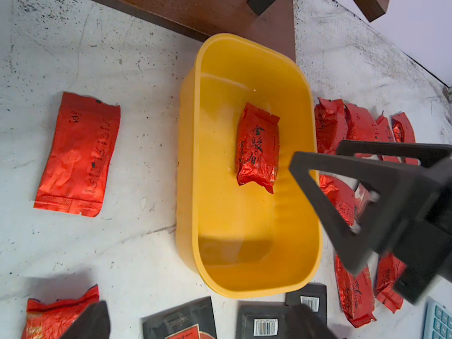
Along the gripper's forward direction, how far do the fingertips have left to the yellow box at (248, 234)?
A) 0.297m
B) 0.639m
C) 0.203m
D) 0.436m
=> C
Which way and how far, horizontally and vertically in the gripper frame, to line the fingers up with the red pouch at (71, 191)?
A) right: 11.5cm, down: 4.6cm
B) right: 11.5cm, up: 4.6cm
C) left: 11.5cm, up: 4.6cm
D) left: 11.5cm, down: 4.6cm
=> D
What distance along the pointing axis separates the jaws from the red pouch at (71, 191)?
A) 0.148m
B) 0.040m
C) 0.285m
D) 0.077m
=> A
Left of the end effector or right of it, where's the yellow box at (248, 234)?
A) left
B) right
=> B
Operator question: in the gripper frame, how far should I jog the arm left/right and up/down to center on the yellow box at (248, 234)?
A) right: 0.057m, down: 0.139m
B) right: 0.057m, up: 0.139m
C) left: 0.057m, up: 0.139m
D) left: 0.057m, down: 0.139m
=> A
